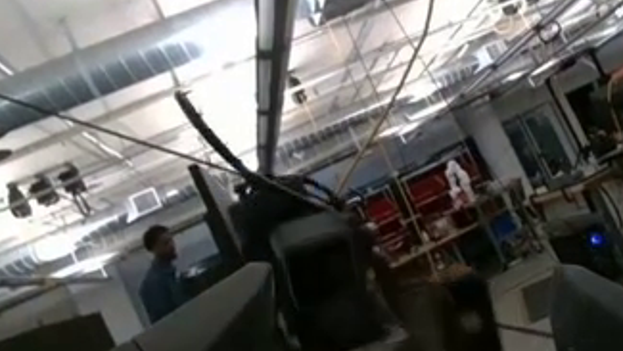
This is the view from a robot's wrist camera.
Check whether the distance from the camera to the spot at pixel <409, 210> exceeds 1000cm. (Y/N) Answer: N
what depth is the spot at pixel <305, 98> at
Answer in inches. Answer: about 221.1in
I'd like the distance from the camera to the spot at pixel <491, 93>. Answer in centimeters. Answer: about 569.4cm
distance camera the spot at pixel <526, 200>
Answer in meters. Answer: about 5.591m
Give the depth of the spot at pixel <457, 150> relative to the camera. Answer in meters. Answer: about 5.687m
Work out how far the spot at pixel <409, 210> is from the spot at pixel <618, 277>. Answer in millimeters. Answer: about 1887mm
